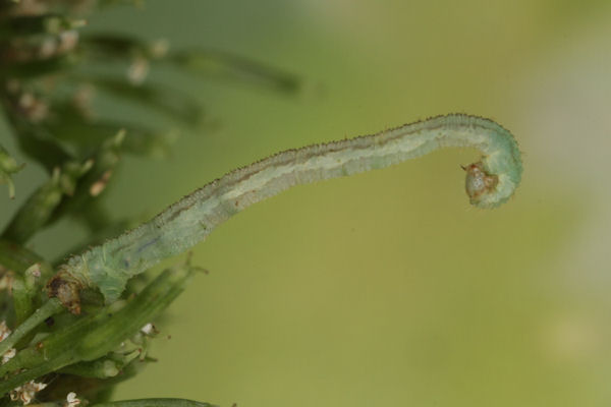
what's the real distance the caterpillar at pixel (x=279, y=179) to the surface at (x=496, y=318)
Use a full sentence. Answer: A straight line from the caterpillar at pixel (x=279, y=179) to the surface at (x=496, y=318) would be 1.8 cm long.
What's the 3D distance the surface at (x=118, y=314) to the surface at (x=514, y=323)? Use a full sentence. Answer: The surface at (x=118, y=314) and the surface at (x=514, y=323) are 2.1 cm apart.
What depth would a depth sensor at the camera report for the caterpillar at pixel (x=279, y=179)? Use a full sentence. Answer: Measured from the camera, the caterpillar at pixel (x=279, y=179) is 4.0 cm away.
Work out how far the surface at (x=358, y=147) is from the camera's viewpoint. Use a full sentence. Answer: In camera coordinates, the surface at (x=358, y=147) has a depth of 4.0 cm.
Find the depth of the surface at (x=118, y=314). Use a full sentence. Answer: Measured from the camera, the surface at (x=118, y=314) is 4.1 cm away.
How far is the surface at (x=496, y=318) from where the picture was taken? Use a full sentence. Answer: Seen from the camera, the surface at (x=496, y=318) lies at a depth of 5.5 cm.
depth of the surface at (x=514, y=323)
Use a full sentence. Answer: Along the camera's viewing axis, the surface at (x=514, y=323) is 5.4 cm out.
